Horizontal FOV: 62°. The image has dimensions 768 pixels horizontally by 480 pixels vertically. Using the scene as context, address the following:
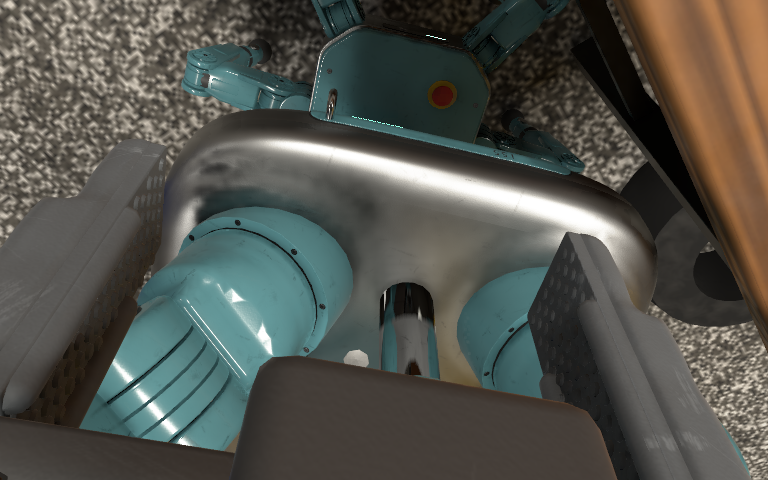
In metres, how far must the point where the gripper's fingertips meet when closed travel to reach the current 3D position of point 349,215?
0.412

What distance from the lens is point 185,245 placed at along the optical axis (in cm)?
58.0

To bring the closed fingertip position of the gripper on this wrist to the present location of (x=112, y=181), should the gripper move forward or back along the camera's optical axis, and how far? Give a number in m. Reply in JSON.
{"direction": "back", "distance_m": 0.032}

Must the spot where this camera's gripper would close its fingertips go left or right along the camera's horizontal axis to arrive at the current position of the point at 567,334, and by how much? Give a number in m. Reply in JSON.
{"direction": "right", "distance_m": 0.046}

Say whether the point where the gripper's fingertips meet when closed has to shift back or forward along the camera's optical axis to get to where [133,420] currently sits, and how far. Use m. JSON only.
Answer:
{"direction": "forward", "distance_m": 0.252}

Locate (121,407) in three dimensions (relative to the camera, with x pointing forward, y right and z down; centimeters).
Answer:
(40.7, -16.6, 10.6)

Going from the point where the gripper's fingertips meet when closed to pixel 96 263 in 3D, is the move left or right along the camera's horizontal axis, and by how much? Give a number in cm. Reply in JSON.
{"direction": "left", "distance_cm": 4.2}

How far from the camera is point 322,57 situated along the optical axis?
1.005 m

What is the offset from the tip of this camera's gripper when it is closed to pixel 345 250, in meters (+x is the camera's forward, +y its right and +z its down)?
(0.430, -0.030, 0.010)

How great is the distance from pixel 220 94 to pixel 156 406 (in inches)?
29.51

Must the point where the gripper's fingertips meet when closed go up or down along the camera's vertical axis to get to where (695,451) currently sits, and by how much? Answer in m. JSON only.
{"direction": "down", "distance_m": 0.034}

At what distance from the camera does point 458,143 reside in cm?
59.7

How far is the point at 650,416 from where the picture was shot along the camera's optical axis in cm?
10.8

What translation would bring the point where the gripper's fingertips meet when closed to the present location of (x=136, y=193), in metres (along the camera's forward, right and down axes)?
(-0.031, -0.043, -0.008)

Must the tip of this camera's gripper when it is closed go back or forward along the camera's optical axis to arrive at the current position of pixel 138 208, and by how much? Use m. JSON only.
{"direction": "back", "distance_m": 0.030}

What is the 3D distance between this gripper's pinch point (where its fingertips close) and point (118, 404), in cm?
31.4

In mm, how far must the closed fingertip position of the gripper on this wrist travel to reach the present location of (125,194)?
56

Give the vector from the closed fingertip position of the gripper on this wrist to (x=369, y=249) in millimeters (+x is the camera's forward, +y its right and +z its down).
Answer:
(430, -8, 9)

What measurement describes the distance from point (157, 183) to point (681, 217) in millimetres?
1309

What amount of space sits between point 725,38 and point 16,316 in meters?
0.423
